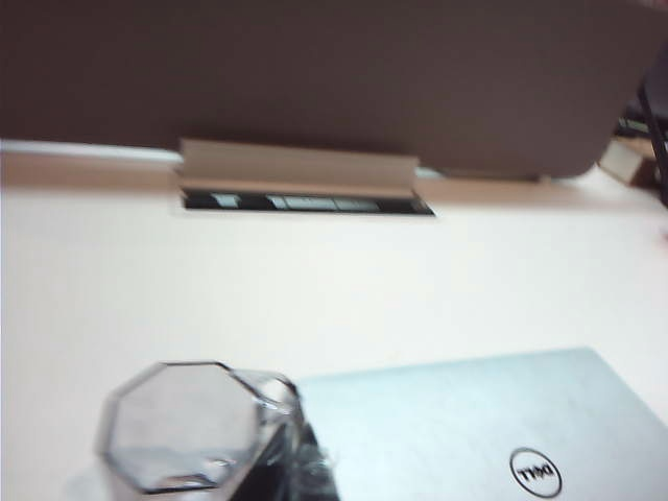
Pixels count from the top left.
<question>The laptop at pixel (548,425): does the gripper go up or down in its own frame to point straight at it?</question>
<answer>Down</answer>
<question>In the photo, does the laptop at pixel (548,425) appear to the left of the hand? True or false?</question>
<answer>False</answer>
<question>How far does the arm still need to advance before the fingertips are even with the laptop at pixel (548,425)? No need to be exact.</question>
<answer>Approx. 0.22 m</answer>
